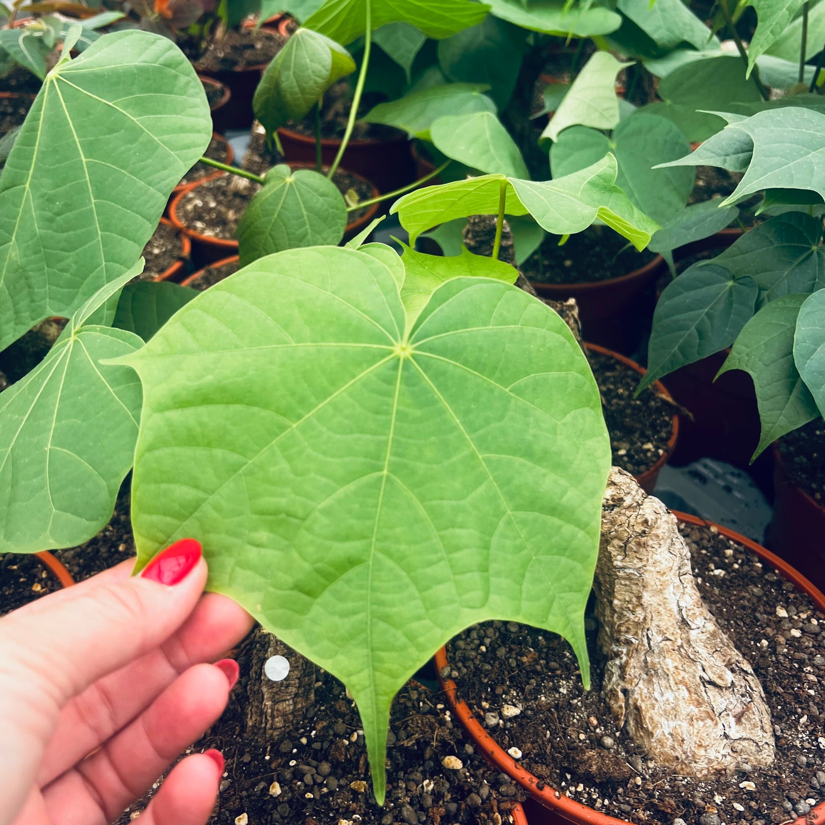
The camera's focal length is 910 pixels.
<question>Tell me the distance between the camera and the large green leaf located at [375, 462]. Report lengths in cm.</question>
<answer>27.0</answer>
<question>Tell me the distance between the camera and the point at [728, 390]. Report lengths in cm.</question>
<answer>46.8</answer>
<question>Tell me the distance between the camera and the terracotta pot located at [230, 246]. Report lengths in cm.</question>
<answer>56.0</answer>
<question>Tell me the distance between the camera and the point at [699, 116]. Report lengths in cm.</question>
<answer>46.1</answer>
